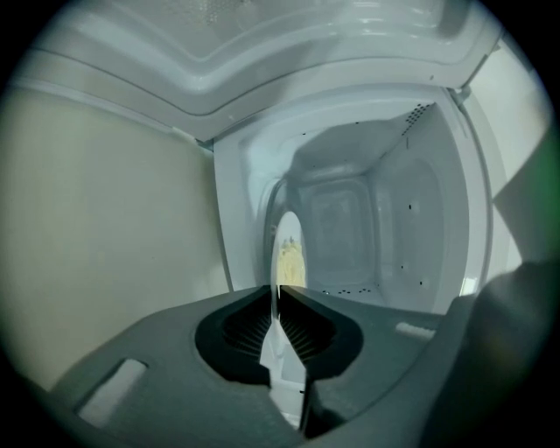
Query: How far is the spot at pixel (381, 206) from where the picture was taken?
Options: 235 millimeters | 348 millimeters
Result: 235 millimeters
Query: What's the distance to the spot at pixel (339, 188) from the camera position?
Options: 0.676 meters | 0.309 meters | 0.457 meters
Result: 0.309 meters
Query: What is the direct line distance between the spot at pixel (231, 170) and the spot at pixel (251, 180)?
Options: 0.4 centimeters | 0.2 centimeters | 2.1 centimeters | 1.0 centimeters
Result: 2.1 centimeters
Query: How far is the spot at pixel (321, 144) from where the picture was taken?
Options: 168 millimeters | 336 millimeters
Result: 168 millimeters
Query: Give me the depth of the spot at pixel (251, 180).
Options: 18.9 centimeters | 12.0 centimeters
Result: 12.0 centimeters
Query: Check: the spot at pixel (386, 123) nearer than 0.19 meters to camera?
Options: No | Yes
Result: Yes
